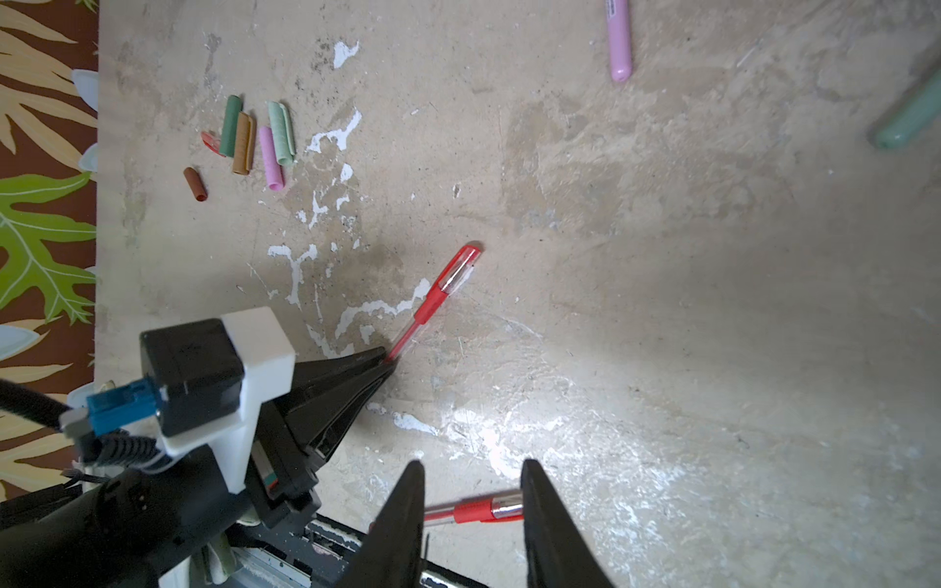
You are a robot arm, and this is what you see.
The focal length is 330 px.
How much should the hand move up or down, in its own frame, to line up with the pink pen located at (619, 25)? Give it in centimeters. 12.9 up
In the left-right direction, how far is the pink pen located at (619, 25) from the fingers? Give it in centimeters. 8.0 to the right
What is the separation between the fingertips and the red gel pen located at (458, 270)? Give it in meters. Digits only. 0.148
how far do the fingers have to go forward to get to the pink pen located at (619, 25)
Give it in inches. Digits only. 6.2
